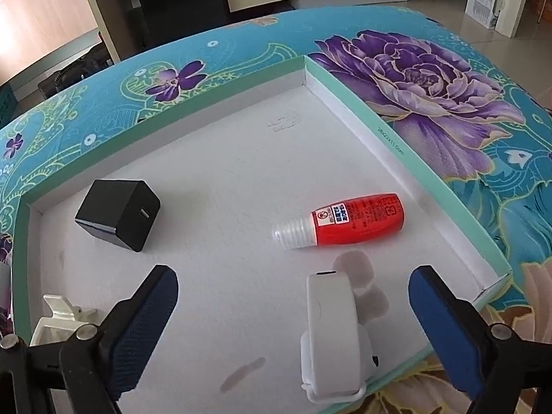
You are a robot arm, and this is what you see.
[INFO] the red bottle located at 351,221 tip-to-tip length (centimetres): 7
